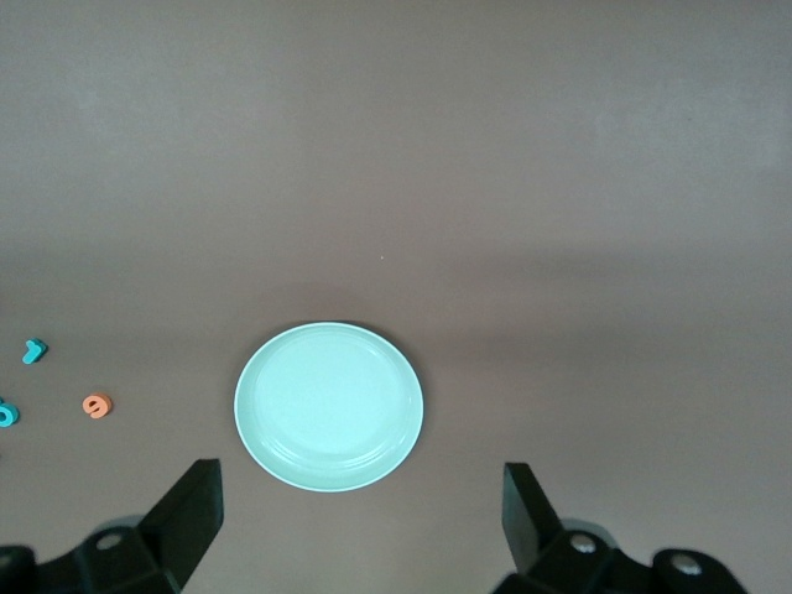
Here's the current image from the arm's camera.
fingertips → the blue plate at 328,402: 36.9 centimeters
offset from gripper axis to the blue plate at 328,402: 6.3 centimeters to the left / 9.5 centimeters down
